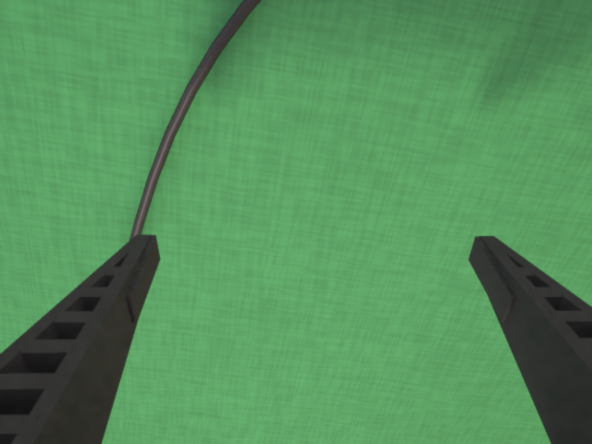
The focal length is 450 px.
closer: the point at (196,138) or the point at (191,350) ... point at (196,138)
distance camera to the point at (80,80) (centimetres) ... 17.3
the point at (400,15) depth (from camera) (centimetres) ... 16.1
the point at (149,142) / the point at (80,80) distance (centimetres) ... 3.3
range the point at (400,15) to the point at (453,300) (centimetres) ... 13.9
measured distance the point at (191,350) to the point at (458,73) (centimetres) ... 19.0
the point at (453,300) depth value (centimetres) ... 23.0
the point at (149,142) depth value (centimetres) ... 18.6
